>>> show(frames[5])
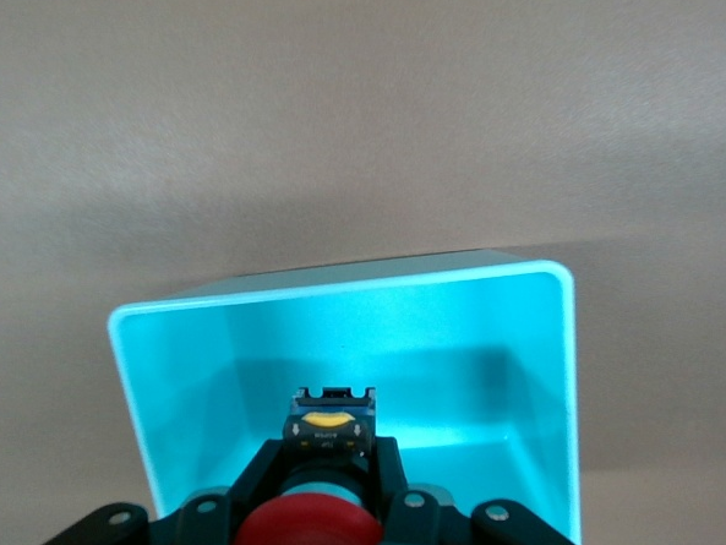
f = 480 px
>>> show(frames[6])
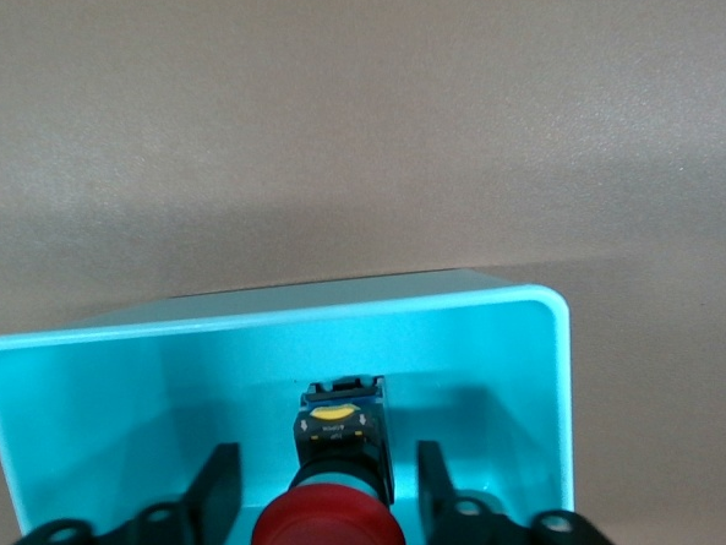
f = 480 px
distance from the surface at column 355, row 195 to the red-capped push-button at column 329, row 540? 11.1cm
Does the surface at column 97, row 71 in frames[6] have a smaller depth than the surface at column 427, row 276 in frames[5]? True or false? False
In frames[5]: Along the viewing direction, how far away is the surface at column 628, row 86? 18.7cm
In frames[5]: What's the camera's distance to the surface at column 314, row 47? 19.5cm
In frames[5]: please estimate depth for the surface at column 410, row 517 10.8cm
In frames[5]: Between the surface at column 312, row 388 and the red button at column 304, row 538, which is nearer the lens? The red button at column 304, row 538
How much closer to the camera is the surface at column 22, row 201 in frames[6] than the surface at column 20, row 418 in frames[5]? 6.5cm
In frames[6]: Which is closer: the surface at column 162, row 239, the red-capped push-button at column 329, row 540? The red-capped push-button at column 329, row 540
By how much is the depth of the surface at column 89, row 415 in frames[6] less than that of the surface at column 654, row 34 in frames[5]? 3.7cm
